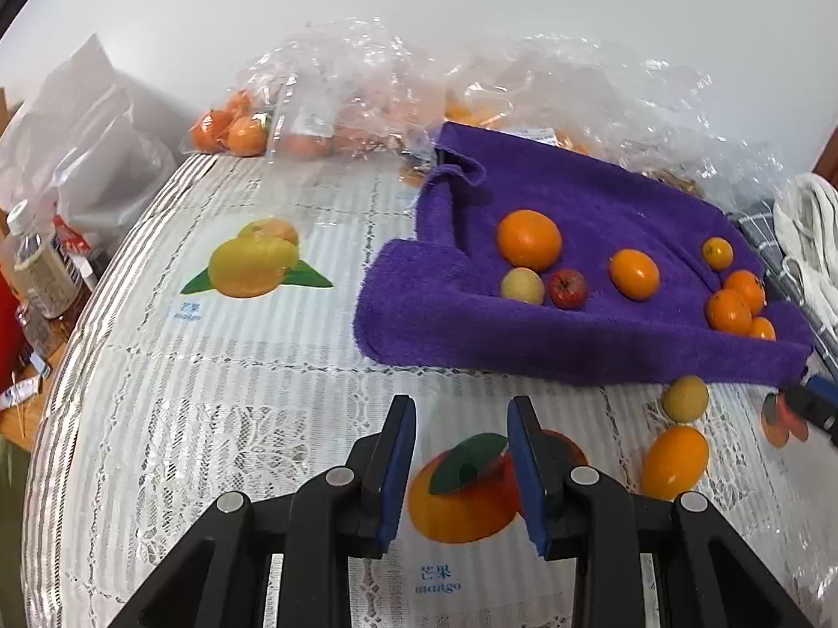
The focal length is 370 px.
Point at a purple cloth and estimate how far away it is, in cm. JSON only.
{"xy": [431, 304], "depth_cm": 15.1}
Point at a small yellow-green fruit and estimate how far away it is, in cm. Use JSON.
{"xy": [685, 398], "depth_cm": 17.0}
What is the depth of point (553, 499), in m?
0.071
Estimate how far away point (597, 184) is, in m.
0.318
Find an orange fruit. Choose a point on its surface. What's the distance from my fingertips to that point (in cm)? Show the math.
Where the fingertips would meet: at (462, 409), depth ≈ 13.1 cm
Orange fruit: at (528, 239), depth ≈ 21.0 cm
Ahead = object depth - fingertip depth = 21.0 - 13.1 = 7.9 cm
Right of the fingertips ≈ 3.8 cm
Down from the fingertips ≈ -7.7 cm
Total distance = √(ahead² + right² + down²) = √(7.9² + 3.8² + (-7.7)²) = 11.7 cm
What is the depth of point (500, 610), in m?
0.106
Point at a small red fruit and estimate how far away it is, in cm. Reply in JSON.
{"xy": [568, 290], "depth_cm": 19.9}
